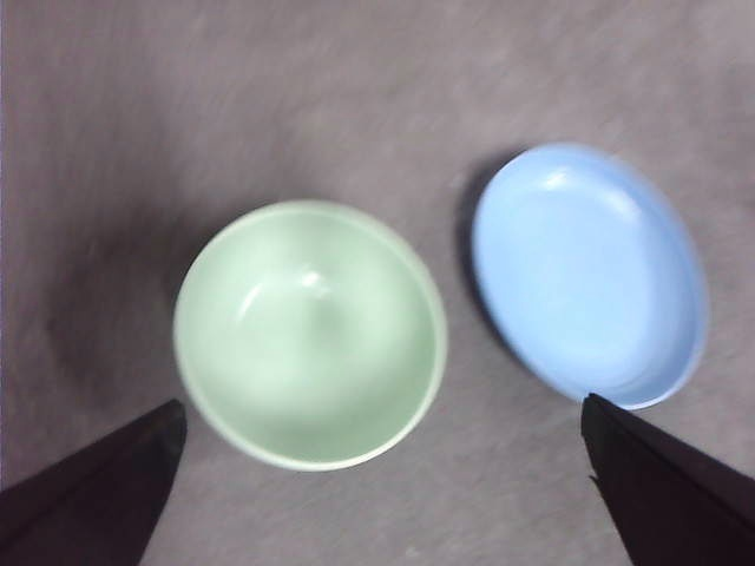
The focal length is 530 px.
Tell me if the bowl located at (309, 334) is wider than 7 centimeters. yes
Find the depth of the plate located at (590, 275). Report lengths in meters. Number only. 0.410
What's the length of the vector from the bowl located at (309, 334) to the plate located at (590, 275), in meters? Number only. 0.222
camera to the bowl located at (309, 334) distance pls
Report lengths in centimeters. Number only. 32.7
